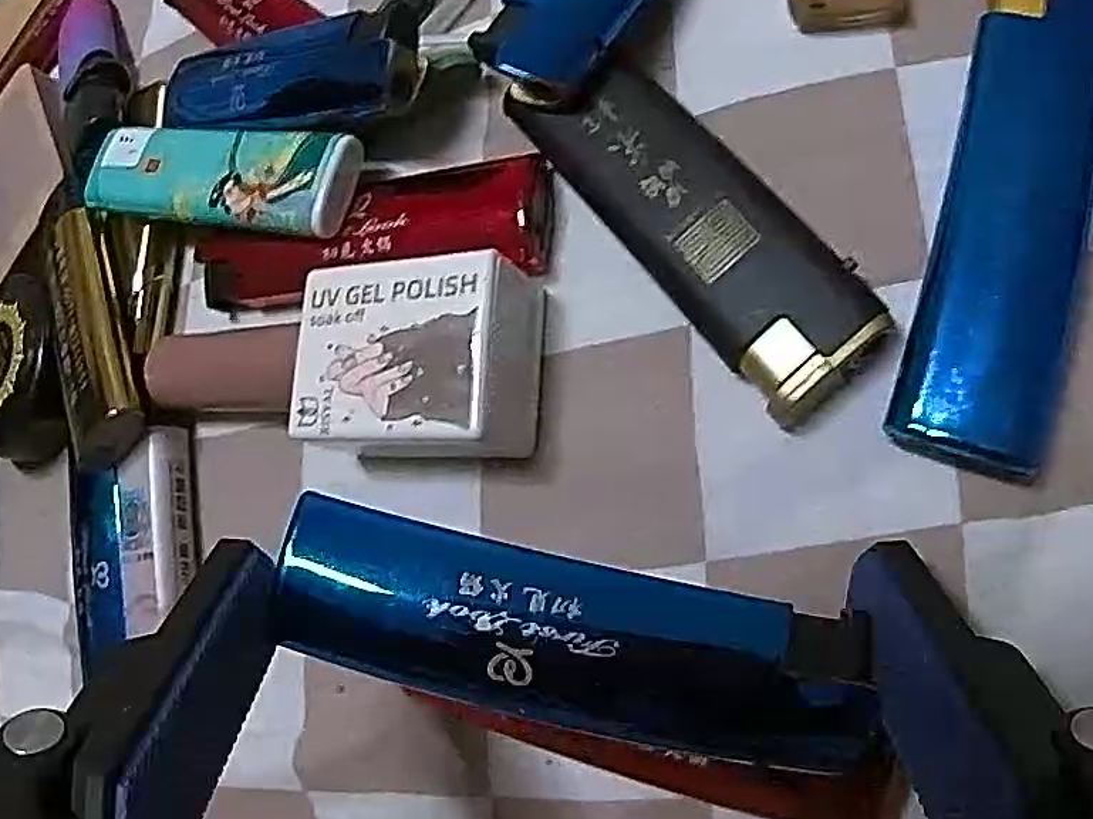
[INFO] the white box at pixel (412,353) measured width: 0.04 m
[INFO] closer one (the glossy blue lighter at pixel (459,617), the white box at pixel (412,353)): the glossy blue lighter
